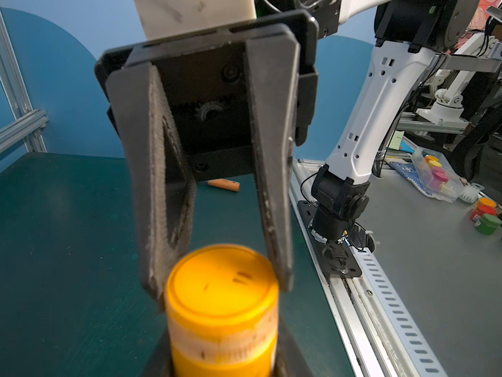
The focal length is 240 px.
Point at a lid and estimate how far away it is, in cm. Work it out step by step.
Pixel: (223, 283)
Endpoints: (217, 245), (226, 332)
Size in the image = sqrt((226 - 217)**2 + (332 - 245)**2) = 87 px
True size ~ 2.5 cm
Distance = focal length * true size / size in the image = 240 * 2.5 / 87 = 6.9 cm
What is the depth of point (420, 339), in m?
0.366
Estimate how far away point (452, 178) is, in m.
0.677
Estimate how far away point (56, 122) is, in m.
0.673
